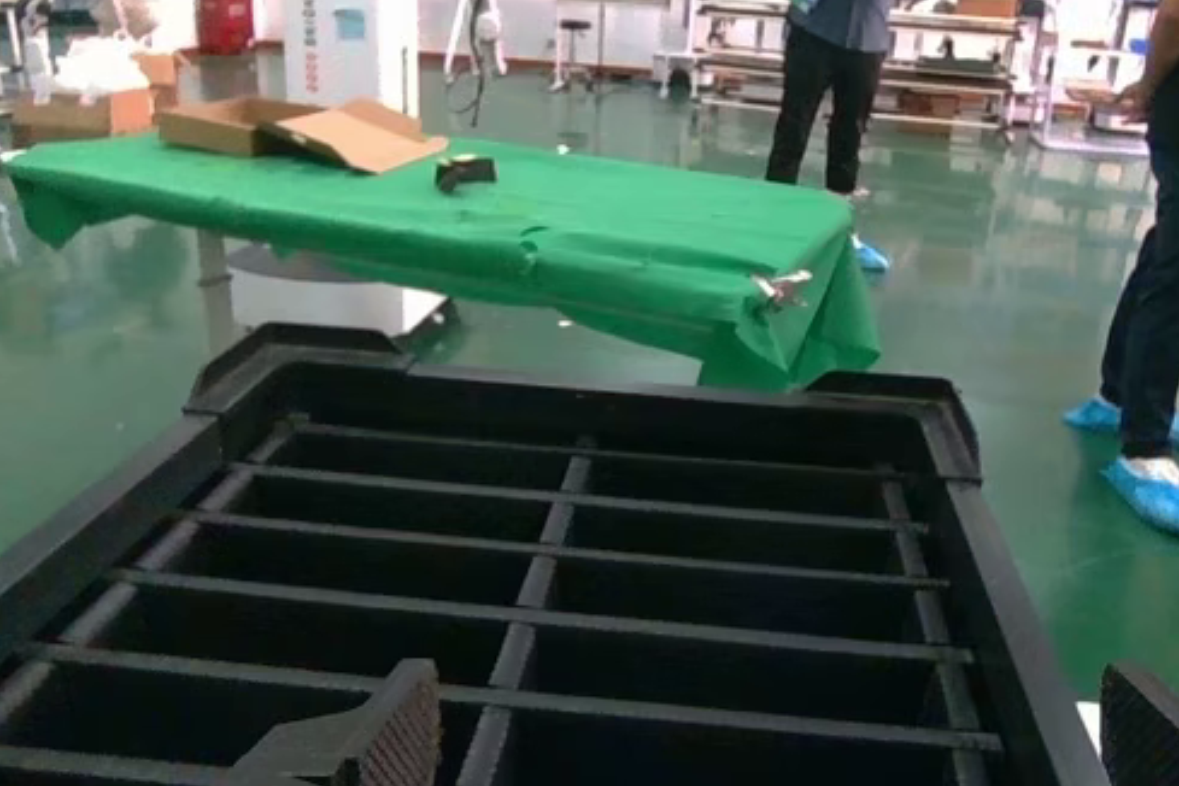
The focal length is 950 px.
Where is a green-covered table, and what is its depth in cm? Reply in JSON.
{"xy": [452, 239], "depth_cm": 116.8}
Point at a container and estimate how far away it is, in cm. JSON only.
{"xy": [572, 553], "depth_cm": 35.7}
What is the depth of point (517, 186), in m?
1.43
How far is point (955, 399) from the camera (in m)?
0.44
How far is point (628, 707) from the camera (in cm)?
28.5
